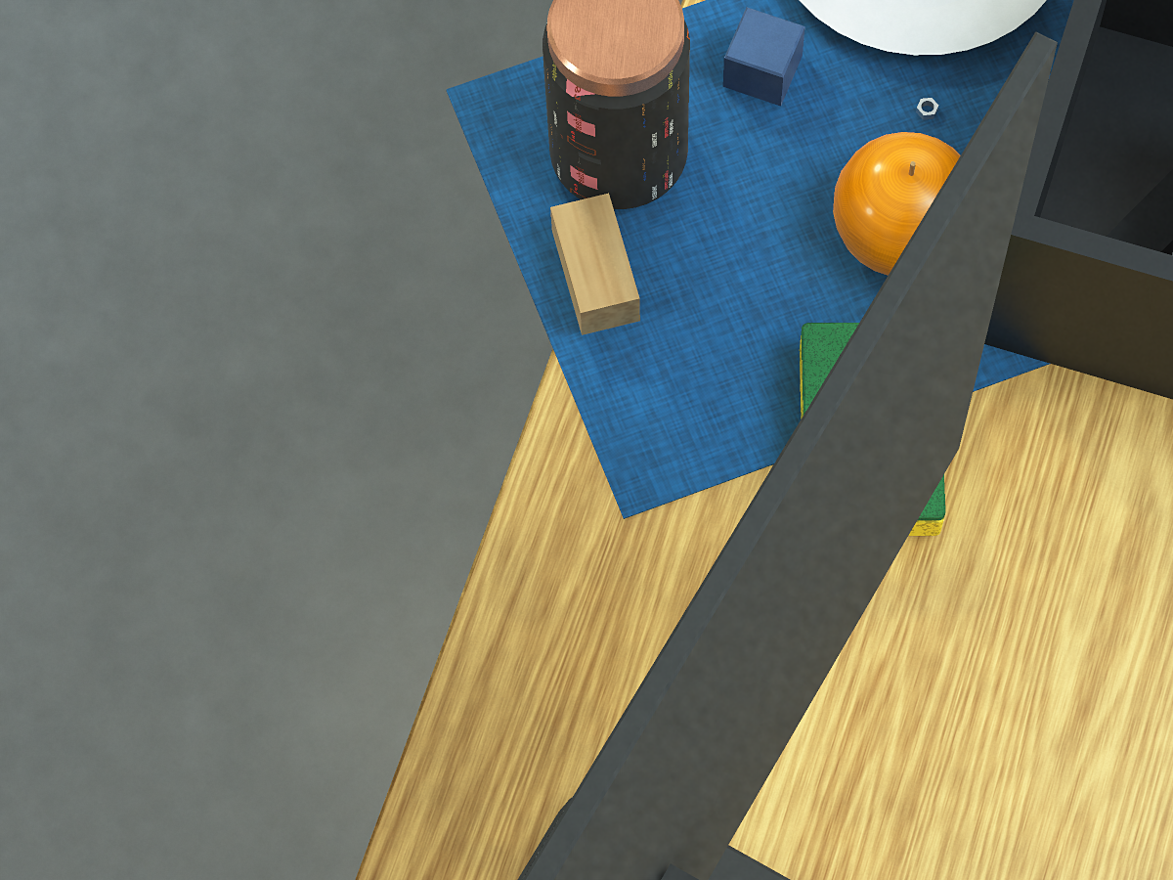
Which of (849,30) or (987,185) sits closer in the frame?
(987,185)

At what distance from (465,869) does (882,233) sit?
35.9 centimetres

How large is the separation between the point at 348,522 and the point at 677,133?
3.084 ft

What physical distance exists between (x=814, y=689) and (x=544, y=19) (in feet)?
4.42

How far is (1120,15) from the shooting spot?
1519 millimetres

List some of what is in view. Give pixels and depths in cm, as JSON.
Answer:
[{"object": "block", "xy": [595, 264], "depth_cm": 146.4}, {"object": "jar", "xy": [617, 97], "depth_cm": 140.0}]

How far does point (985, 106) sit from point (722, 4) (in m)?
0.14

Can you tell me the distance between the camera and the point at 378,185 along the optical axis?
8.060 ft

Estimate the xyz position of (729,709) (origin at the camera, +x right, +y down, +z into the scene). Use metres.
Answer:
(0.050, 0.094, 1.046)

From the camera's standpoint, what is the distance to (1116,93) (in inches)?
59.84

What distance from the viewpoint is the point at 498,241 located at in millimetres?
2435

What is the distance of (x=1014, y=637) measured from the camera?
4.642 feet

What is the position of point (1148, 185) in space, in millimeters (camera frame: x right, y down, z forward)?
(280, -127, 1500)

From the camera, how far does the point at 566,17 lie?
4.589 feet

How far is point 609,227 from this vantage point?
147.2 centimetres

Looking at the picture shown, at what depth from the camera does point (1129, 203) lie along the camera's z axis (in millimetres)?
1496

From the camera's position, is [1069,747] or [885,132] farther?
[885,132]
